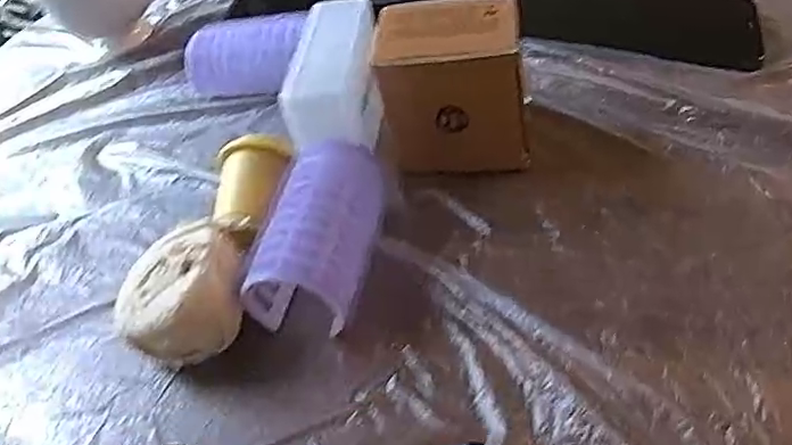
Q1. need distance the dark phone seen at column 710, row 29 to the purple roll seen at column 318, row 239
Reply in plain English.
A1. The purple roll seen at column 318, row 239 lies at a distance from the dark phone seen at column 710, row 29 of about 0.237 m.

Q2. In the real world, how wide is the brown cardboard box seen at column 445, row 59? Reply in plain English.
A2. The brown cardboard box seen at column 445, row 59 has a width of 0.055 m.

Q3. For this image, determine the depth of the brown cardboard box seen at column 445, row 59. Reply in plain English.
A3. The z-distance from the camera to the brown cardboard box seen at column 445, row 59 is 0.250 m.

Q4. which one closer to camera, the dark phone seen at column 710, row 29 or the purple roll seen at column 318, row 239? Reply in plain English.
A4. Of the dark phone seen at column 710, row 29 and the purple roll seen at column 318, row 239, the shallower in depth is the purple roll.

